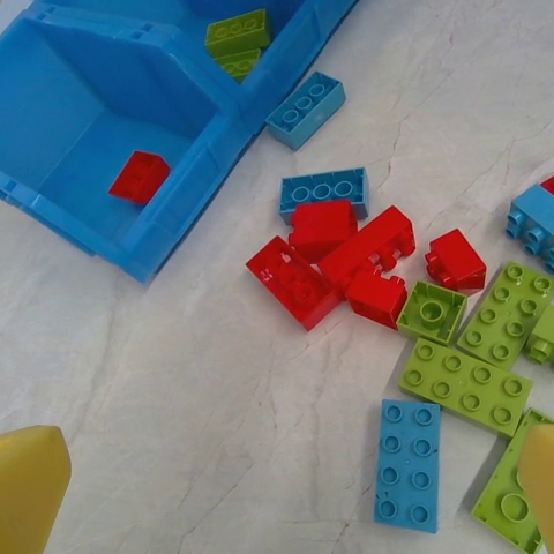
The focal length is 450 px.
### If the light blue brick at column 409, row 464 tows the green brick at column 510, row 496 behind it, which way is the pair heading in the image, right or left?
left

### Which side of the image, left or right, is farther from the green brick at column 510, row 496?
left

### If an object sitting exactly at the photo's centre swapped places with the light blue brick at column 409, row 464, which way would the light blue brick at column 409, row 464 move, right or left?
left

